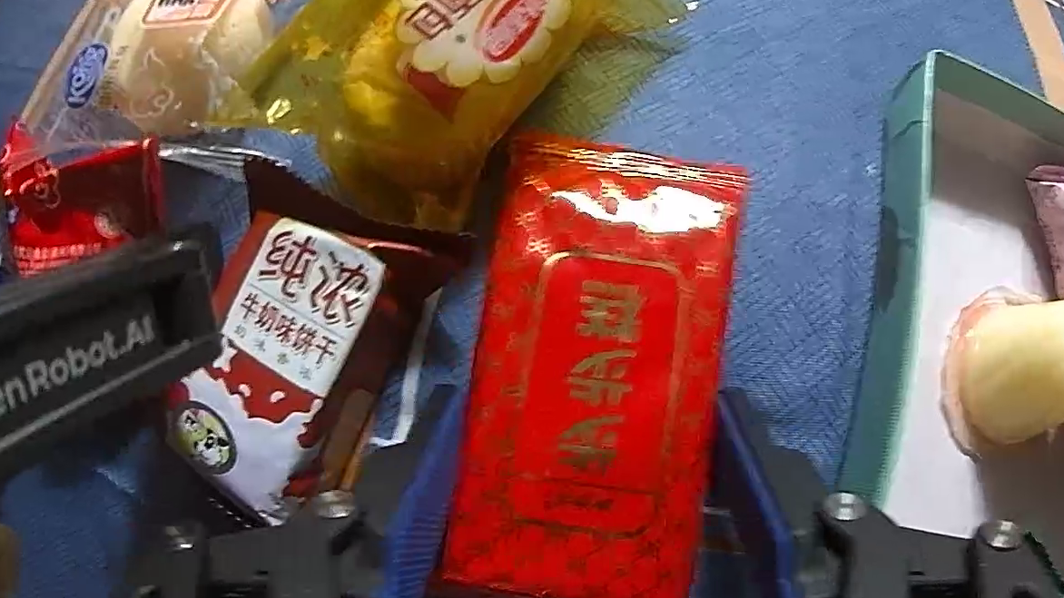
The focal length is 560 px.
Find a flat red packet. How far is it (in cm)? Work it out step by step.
Position in the image: (601, 384)
Opposite edges: (472, 364), (715, 408)
Size in pixels = √((715 - 472)² + (408 - 364)²) = 247 px
Real size ≈ 5.2 cm
Depth = focal length · real size / size in pixels = 560 · 5.2 / 247 = 11.8 cm
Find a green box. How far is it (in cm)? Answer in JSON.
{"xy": [905, 193], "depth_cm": 11.8}
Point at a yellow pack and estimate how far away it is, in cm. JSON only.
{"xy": [465, 39], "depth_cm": 10.9}
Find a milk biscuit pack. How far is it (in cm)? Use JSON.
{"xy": [274, 366], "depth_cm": 10.0}
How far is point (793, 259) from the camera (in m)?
0.133
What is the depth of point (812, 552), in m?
0.067
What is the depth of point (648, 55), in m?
0.152
